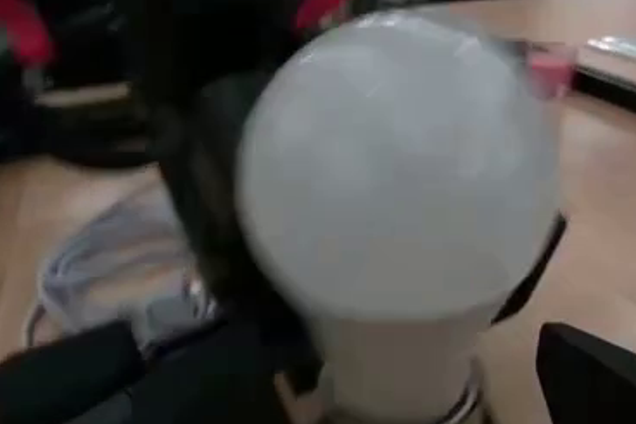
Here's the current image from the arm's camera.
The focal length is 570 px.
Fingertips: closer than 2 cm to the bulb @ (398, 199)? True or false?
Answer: False.
